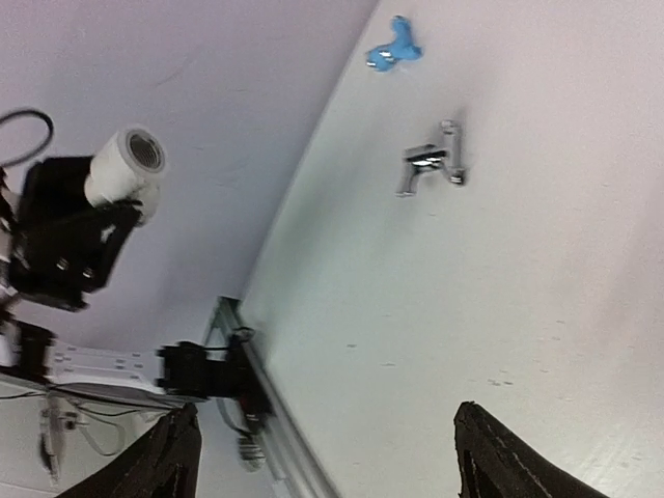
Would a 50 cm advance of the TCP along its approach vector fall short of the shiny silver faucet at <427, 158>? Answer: No
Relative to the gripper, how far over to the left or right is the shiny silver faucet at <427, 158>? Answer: Right by 111 mm
